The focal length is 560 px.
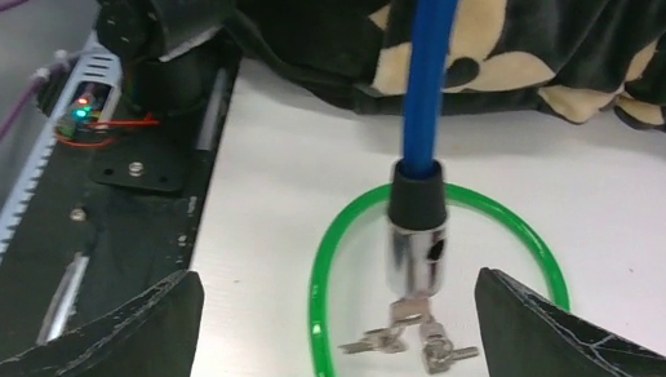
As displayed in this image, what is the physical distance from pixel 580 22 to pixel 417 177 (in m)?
0.308

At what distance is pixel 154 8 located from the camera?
13.81 inches

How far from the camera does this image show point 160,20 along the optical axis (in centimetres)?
35.5

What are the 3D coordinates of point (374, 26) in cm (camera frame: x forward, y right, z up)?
(44.3, 3.3, 12.6)

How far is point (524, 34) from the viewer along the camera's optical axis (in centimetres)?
42.6

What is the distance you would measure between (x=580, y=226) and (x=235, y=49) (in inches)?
13.67

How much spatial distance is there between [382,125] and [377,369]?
0.225 meters

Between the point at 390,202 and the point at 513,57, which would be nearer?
the point at 390,202

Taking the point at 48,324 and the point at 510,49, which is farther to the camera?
the point at 510,49

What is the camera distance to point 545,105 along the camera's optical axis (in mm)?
539

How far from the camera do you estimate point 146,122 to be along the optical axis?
446 mm

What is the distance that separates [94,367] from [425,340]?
1.046 ft

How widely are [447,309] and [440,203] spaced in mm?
212

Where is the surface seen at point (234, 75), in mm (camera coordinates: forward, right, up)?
(518, -90, 103)

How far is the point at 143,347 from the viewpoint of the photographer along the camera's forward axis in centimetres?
10.3

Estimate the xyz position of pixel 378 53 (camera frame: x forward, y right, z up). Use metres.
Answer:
(0.451, 0.037, 0.107)

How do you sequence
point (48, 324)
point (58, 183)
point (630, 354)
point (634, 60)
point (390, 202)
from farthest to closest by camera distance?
point (634, 60) > point (58, 183) > point (48, 324) > point (390, 202) > point (630, 354)

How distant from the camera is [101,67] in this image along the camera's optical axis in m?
0.494

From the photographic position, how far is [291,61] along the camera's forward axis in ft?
1.575

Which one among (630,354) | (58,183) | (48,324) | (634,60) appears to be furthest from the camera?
(634,60)

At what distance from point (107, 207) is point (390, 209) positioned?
26.7 cm

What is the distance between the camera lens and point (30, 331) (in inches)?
13.49

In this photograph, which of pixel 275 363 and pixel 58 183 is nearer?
pixel 275 363
